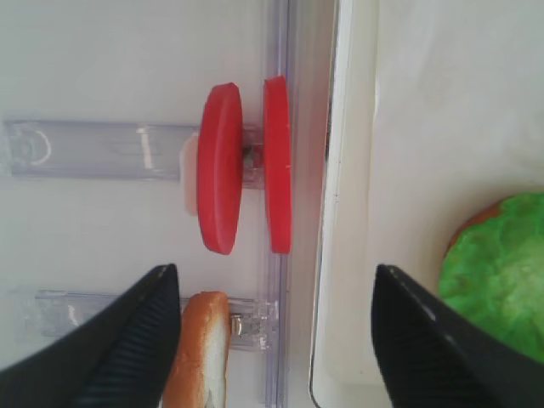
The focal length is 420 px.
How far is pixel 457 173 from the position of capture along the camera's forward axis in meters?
0.242

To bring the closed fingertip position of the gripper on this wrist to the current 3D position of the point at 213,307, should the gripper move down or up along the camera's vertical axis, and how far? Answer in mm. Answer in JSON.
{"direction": "down", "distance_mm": 36}

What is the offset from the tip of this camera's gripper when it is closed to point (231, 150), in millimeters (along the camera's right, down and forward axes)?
(-20, -43, 66)

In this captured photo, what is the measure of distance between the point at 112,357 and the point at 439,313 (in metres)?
0.066

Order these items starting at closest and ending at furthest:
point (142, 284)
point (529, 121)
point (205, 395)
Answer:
point (142, 284)
point (205, 395)
point (529, 121)

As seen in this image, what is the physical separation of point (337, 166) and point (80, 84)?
0.507 ft

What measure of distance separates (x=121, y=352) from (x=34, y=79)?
21.5cm

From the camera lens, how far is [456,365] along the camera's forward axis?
7.0 cm

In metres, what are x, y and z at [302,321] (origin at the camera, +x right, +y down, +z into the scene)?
(0.019, 0.090, 0.275)

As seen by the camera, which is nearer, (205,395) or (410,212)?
(205,395)

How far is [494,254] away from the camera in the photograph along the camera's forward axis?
0.233 meters

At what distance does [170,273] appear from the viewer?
10.9 cm

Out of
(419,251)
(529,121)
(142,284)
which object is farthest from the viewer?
(419,251)

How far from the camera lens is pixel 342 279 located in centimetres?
26.7

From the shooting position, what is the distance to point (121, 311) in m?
0.089

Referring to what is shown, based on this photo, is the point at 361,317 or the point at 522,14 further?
the point at 361,317

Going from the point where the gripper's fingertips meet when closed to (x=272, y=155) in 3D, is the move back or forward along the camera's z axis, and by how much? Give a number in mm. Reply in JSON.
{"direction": "forward", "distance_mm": 41}

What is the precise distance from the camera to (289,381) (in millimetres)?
293

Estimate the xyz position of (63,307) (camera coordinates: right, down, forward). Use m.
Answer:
(-0.141, 0.082, 0.283)

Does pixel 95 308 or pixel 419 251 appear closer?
pixel 419 251

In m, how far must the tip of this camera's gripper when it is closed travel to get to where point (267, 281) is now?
0.153

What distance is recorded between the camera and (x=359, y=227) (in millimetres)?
256

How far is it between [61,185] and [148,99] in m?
0.079

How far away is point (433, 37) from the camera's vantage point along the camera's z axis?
0.222 meters

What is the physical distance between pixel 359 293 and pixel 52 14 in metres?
0.244

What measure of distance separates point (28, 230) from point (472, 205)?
27.5 centimetres

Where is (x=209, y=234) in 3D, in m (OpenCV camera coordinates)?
(-0.026, 0.020, 0.169)
